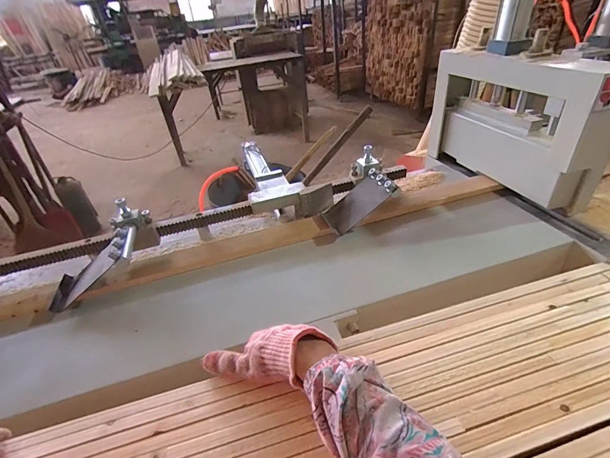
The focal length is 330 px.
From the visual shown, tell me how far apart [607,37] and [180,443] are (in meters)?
1.136

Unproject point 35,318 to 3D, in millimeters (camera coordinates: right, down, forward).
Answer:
(-476, 158, 584)

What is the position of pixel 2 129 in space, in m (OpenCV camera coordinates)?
(-1.305, -0.430, 1.429)

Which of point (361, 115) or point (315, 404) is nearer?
point (315, 404)

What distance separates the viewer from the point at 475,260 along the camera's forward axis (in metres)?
0.614

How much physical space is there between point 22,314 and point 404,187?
83.0 centimetres

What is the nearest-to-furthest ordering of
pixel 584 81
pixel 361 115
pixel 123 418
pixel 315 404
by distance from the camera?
pixel 315 404 < pixel 123 418 < pixel 584 81 < pixel 361 115

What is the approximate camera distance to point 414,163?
106.3 centimetres

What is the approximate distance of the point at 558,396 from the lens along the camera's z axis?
343mm

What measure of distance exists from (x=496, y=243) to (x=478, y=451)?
1.422 ft

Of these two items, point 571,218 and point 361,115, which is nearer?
point 571,218

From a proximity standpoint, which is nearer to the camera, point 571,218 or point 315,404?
point 315,404

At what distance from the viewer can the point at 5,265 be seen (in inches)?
27.12

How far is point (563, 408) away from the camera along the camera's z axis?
1.092 feet

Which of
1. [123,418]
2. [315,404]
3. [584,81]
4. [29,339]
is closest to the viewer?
[315,404]

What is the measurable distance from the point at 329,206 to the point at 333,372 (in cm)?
48.7

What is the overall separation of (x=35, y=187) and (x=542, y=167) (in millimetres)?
2040

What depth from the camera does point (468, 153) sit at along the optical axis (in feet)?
2.736

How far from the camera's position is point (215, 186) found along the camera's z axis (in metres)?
1.798

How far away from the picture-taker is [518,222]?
2.215 feet

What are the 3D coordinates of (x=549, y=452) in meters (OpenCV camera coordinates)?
(0.225, 0.206, 0.306)

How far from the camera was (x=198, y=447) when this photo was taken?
33.9cm

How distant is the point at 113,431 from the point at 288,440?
0.197 meters
